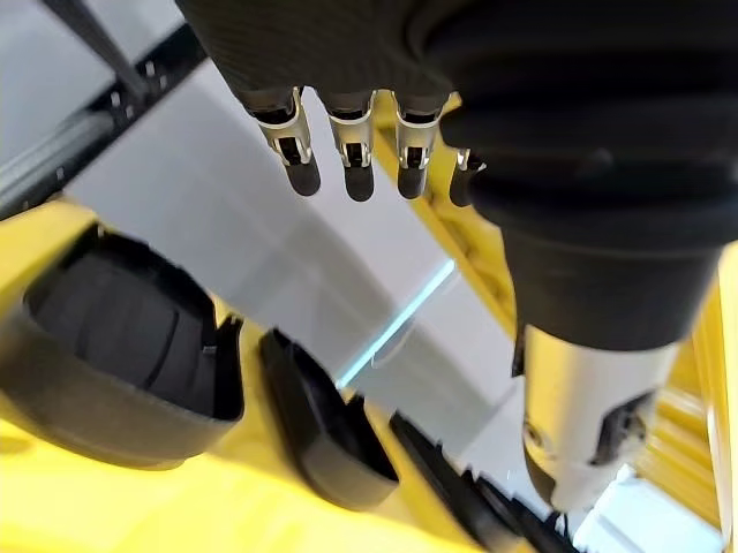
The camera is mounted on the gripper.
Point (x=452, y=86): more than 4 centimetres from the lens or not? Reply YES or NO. YES
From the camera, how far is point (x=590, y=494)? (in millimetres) Roughly 88 millimetres
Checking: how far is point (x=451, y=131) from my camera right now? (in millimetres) Roughly 64 millimetres
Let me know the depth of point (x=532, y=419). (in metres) Roughly 0.084 metres
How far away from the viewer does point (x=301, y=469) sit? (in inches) Roughly 13.6 inches
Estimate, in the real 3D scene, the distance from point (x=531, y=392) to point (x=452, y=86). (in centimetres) Roughly 6.5 centimetres
